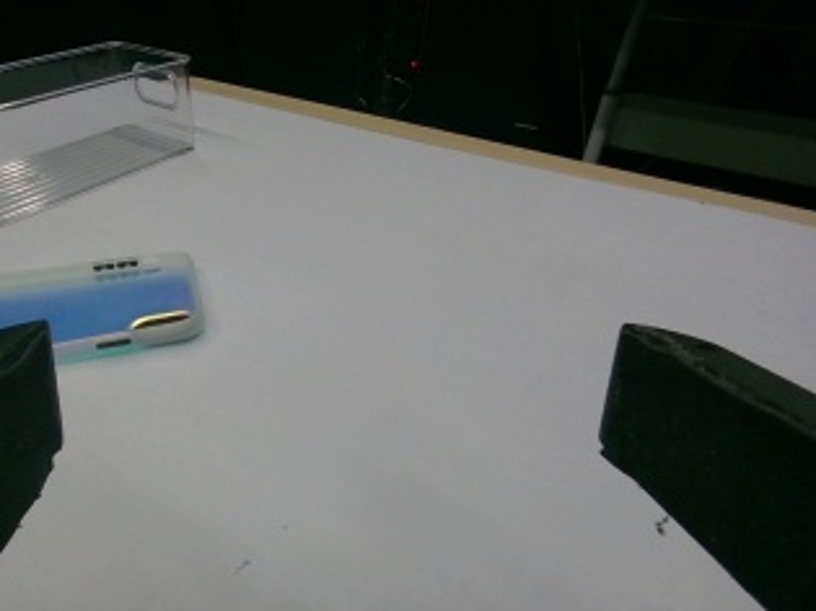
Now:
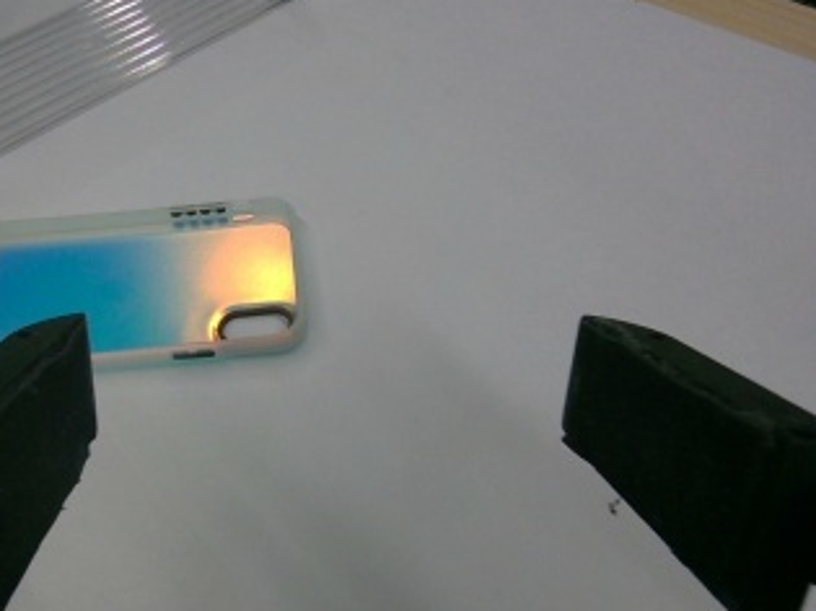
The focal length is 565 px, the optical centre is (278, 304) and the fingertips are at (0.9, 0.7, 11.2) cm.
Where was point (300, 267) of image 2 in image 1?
[199, 292]
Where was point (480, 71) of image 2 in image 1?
[326, 184]
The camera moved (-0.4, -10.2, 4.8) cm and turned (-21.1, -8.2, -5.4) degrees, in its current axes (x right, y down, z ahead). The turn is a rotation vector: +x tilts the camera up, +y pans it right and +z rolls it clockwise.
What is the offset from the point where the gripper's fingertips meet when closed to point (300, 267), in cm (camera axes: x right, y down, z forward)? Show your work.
Same point in image 1: (199, 292)
Lens distortion: small
With the camera's turn undone = (199, 292) rotated by (21.1, 8.2, 5.4) degrees = (290, 69)
Shift in y = 69 − 267 = -198 px
Pixels from centre = 69 − 304 = -235 px
Depth = (focal length × move down − pixels from centre × move ahead) ÷ shift = (565 × (-10.2) − (-235) × 4.8) ÷ (-198) = (-5763 − (-1128)) ÷ (-198) = -4635 ÷ (-198) = 23.4 cm
Right of the camera = (x − centre x) × depth ÷ focal length = (300 − 278) × 23.4 ÷ 565 = 0.9 cm
Down from the camera = (y − centre y) × depth ÷ focal length = (267 − 304) × 23.4 ÷ 565 = -1.5 cm
Offset = (right, down, depth) − fingertips = (0.9, -1.5, 23.4) − (0.9, 0.7, 11.2) = (0.0, -2.2, 12.2) cm
Between the fingers? no
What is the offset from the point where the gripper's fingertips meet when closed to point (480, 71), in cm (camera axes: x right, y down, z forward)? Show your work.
Same point in image 1: (326, 184)
Lens distortion: small
With the camera's turn undone = (326, 184) rotated by (21.1, 8.2, 5.4) degrees = (450, -61)
Shift in y = -61 − 71 = -132 px
Pixels from centre = -61 − 304 = -365 px
Depth = (focal length × move down − pixels from centre × move ahead) ÷ shift = (565 × (-10.2) − (-365) × 4.8) ÷ (-132) = (-5763 − (-1752)) ÷ (-132) = -4011 ÷ (-132) = 30.4 cm
Right of the camera ≈ 11.0 cm
Down from the camera ≈ -12.7 cm
Offset = (right, down, depth) − fingertips = (11.0, -12.7, 30.4) − (0.9, 0.7, 11.2) = (10.1, -13.4, 19.2) cm
Between the fingers? no
